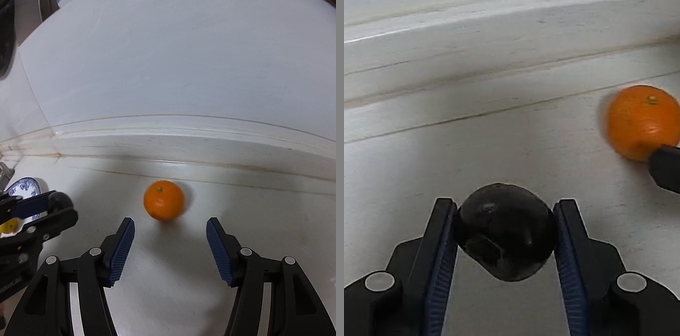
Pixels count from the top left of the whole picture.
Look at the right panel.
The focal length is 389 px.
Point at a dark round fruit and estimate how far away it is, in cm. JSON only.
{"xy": [506, 242], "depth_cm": 10.5}
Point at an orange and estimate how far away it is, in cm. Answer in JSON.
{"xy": [645, 122], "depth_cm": 18.0}
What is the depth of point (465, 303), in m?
0.148
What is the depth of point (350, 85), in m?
0.207
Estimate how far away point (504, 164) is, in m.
0.195
